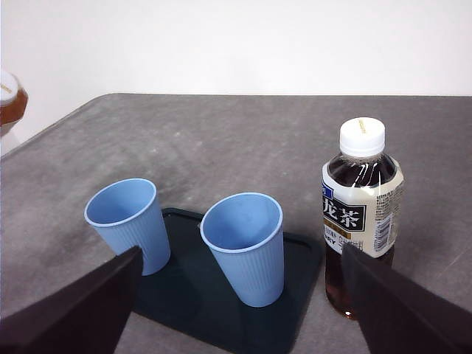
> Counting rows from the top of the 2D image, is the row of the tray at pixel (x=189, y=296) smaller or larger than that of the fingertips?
larger
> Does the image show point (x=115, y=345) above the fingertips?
no
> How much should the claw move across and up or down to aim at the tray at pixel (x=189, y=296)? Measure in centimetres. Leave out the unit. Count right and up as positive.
[-6.3, -20.3]
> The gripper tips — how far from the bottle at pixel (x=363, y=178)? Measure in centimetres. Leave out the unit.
14.6
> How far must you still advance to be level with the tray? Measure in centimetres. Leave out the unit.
21.1
